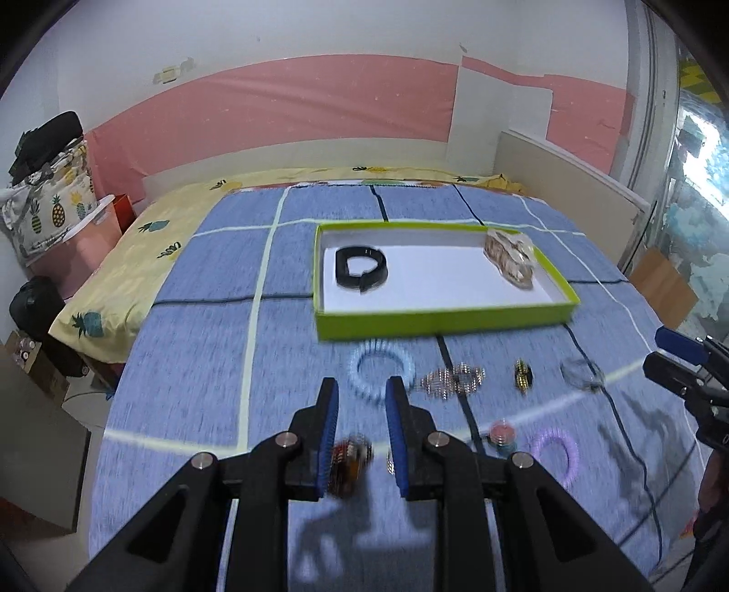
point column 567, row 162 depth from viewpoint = 0.78 meters
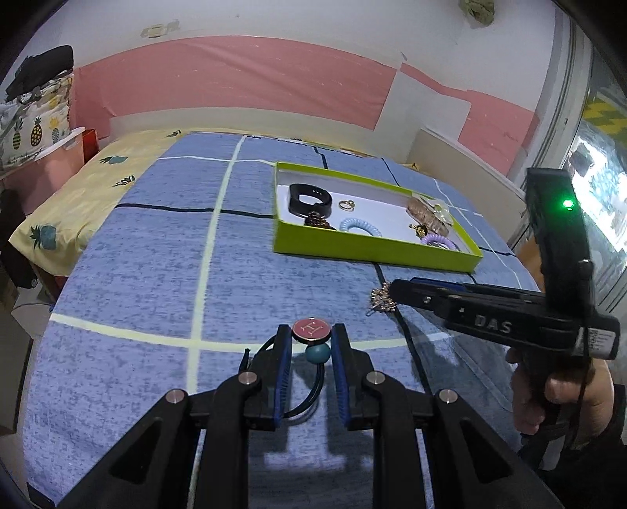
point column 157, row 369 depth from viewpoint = 0.12 meters
